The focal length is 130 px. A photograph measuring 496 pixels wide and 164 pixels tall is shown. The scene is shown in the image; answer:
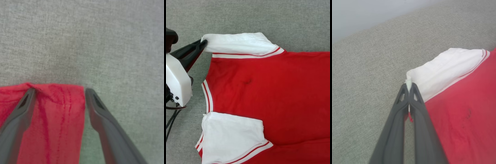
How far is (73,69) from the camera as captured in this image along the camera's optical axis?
0.101 meters

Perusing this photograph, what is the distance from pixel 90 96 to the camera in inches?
3.71

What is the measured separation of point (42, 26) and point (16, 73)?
0.135 feet

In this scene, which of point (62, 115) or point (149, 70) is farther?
point (149, 70)

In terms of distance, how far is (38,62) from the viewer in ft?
0.302

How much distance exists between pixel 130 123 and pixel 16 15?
12.8 cm

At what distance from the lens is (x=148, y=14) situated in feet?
0.410

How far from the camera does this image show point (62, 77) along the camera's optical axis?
9.8 centimetres

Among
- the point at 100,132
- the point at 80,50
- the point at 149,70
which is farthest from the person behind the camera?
the point at 149,70

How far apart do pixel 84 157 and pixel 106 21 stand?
0.114 m

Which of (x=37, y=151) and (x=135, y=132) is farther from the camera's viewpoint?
(x=135, y=132)

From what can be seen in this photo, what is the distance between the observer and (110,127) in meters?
0.074

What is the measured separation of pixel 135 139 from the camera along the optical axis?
4.72 inches

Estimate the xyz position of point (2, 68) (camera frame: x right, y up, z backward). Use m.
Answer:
(-0.058, 0.010, -0.084)

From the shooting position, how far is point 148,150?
0.411ft

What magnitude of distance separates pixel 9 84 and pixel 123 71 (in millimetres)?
92

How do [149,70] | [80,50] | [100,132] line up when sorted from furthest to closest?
[149,70], [80,50], [100,132]

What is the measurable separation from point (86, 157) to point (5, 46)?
10.8 centimetres

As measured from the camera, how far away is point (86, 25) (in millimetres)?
105

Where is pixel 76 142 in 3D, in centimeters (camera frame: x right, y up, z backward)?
(-0.5, -4.8, -10.1)

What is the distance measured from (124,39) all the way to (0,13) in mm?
101

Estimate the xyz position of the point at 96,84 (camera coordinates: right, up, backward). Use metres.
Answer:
(0.011, -0.002, -0.107)

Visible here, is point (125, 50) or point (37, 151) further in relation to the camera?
point (125, 50)
